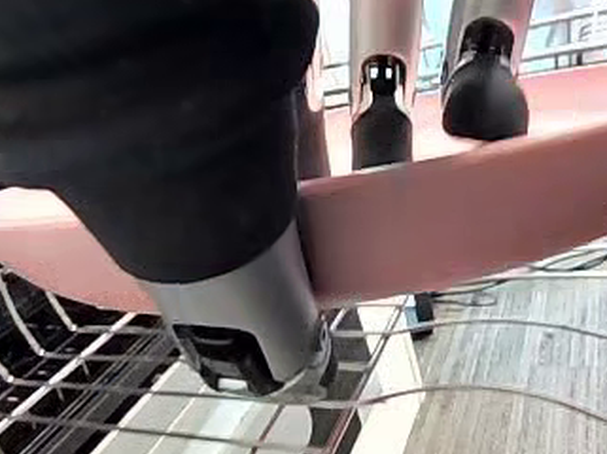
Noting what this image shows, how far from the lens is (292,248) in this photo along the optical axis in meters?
0.08

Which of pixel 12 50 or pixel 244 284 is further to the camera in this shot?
pixel 244 284

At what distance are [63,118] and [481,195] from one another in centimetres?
5.6

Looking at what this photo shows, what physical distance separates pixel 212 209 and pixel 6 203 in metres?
0.09

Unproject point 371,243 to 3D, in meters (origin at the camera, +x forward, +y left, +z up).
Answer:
(0.087, -0.011, -0.002)

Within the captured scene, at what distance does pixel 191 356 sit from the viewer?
98 millimetres

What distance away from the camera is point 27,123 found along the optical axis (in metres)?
0.06

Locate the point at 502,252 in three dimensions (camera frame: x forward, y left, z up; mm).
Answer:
(88, -31, -4)

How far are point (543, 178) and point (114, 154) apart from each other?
0.192ft

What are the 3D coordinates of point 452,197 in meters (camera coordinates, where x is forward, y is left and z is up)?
(0.083, -0.022, 0.004)

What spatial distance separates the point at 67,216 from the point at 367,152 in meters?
0.10

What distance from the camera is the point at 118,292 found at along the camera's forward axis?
0.355ft

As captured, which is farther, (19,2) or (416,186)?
(416,186)

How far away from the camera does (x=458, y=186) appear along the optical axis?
0.269 ft

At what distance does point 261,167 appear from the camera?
0.07 m

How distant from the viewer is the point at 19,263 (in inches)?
4.73

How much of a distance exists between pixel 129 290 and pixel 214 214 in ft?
0.15

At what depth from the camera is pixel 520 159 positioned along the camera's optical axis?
0.08 meters

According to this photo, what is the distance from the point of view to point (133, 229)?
0.07 m

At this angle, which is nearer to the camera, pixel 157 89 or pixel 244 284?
pixel 157 89

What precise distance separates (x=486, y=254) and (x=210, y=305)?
1.69 inches
